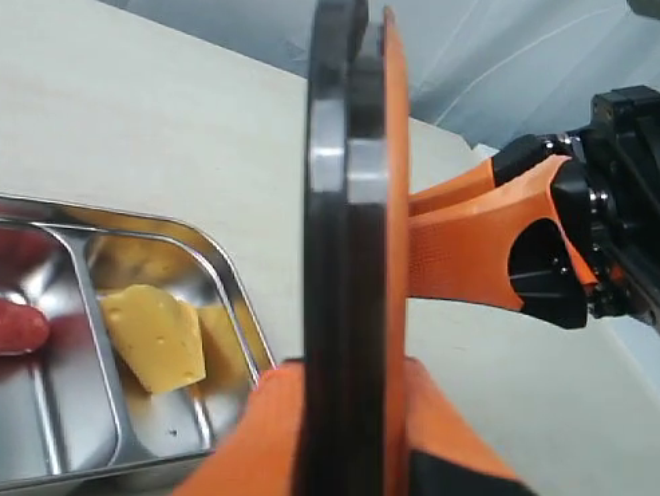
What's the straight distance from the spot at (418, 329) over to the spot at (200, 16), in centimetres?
45.8
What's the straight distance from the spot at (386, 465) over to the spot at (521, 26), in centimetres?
99.7
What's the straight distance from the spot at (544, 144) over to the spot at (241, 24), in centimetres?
62.9
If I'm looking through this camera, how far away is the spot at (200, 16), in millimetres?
790
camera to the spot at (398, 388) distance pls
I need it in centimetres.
8.5
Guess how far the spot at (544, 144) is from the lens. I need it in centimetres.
27.1
